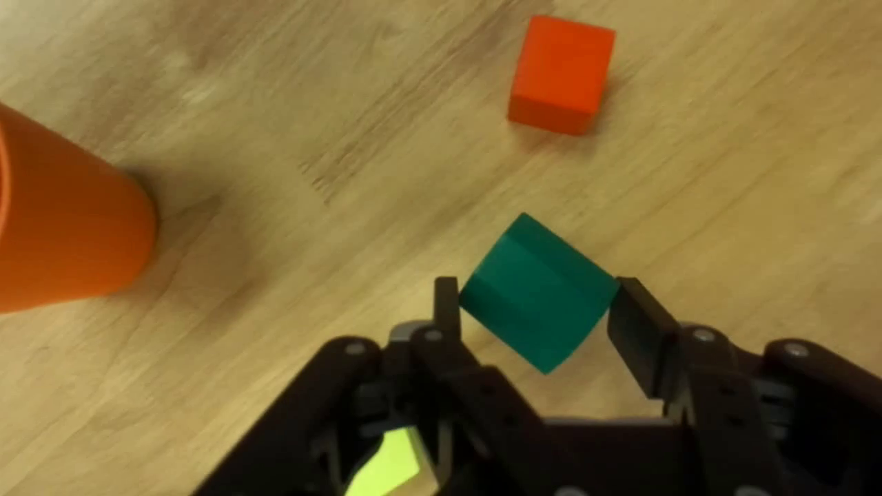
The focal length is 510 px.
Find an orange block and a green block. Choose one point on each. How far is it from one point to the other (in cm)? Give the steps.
Orange block: pixel (561, 73), depth ≈ 18.5 cm
Green block: pixel (541, 300), depth ≈ 15.9 cm
Offset in the image plane ≈ 8.2 cm
Depth offset = 18.5 - 15.9 = 2.6 cm
Distance = sqrt(offset in the image plane^2 + depth offset^2) = sqrt(8.2^2 + 2.6^2) = 8.6 cm
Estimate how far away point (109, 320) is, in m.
0.221
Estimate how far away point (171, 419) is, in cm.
21.6
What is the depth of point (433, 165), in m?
0.216
